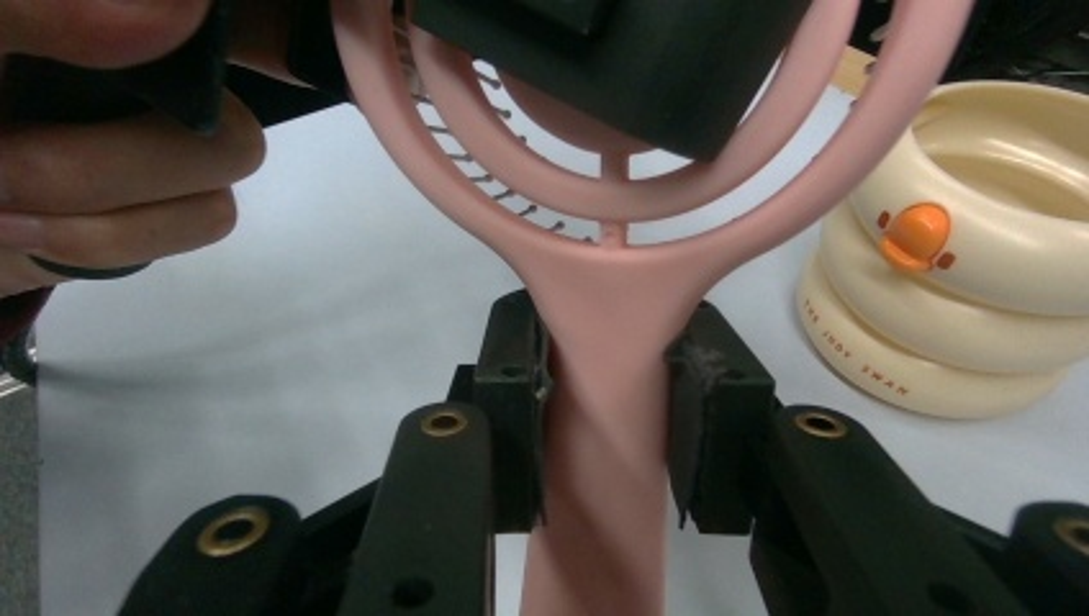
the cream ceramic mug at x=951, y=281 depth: 17 cm
